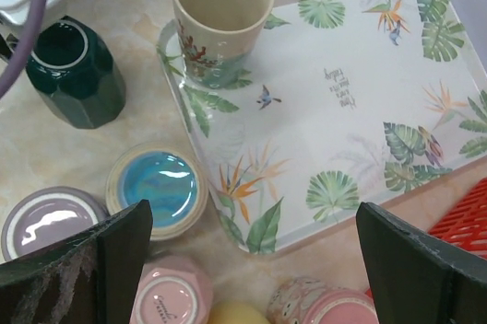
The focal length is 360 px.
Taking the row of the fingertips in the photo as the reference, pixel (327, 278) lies below it.
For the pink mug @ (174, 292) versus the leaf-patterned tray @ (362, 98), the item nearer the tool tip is the pink mug.
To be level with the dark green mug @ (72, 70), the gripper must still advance 0.18 meters.
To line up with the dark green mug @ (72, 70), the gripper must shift left.
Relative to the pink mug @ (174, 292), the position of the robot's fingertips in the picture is higher.
